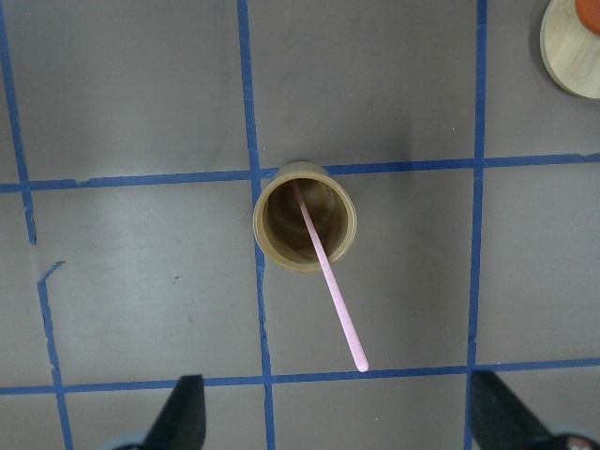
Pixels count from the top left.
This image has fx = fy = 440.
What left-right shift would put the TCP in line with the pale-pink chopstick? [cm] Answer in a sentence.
I'd say 2cm right.
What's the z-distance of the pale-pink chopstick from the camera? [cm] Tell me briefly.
Around 27cm.
